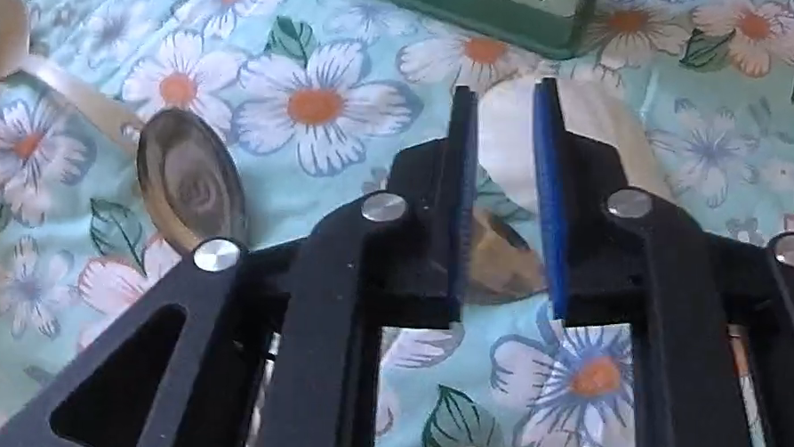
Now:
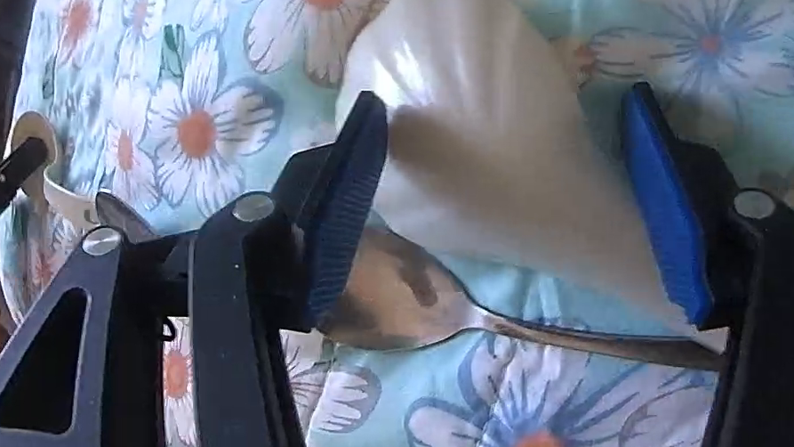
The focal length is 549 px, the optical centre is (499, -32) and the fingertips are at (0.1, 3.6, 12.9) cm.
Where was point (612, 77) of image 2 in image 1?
[660, 151]
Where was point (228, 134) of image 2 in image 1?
[358, 116]
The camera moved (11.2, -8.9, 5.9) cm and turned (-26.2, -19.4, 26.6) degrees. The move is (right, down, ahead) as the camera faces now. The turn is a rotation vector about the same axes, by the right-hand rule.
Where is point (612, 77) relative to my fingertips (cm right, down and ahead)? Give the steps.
Same point in image 1: (660, 151)
Lens distortion: noticeable, but triangulation still works here
Without the rotation = (660, 151) rotated by (26.2, 19.4, -26.6) degrees = (905, -247)
Disparity in y = -247 - 77 = -324 px
Pixels from centre = -247 - (-32) = -215 px
Depth = (focal length * move down - pixels from centre * move ahead) / disparity = (549 * (-8.9) - (-215) * 5.9) / (-324) = (-4886.1 - (-1268.5)) / (-324) = -3617.6 / (-324) = 11.2 cm
Right of the camera = (x - centre x) * depth / focal length = (612 - 499) * 11.2 / 549 = 2.3 cm
Down from the camera = (y - centre y) * depth / focal length = (77 - (-32)) * 11.2 / 549 = 2.2 cm
From the fingertips = (right, down, depth) - fingertips = (2.3, 2.2, 11.2) - (0.1, 3.6, 12.9) = (2.2, -1.4, -1.7) cm
Between the fingers? maybe
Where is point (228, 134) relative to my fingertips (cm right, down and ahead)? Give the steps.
Same point in image 1: (358, 116)
Lens distortion: too large to triangulate
Depth: about 15.5 cm
Right of the camera: about -8.7 cm
Down from the camera: about 5.3 cm
From the fingertips = (right, down, depth) - fingertips = (-8.7, 5.3, 15.5) - (0.1, 3.6, 12.9) = (-8.8, 1.7, 2.6) cm
Between the fingers? no
